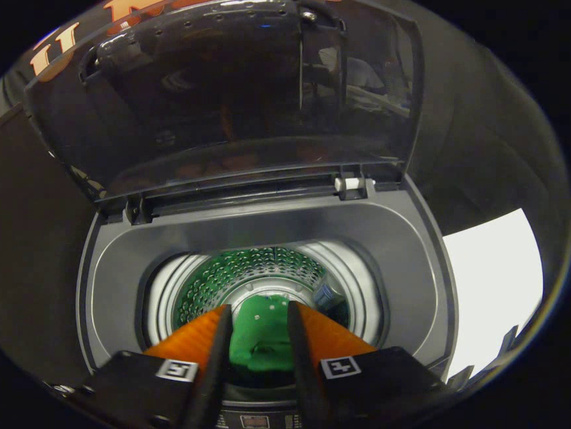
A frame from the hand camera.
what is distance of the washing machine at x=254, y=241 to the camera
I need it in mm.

It's about 230 millimeters away.

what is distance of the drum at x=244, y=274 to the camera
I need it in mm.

It's about 252 millimeters away.

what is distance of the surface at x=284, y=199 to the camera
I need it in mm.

It's about 203 millimeters away.

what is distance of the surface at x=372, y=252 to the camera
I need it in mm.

It's about 233 millimeters away.

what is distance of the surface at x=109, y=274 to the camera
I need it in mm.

It's about 174 millimeters away.

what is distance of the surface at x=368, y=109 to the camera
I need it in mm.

It's about 151 millimeters away.

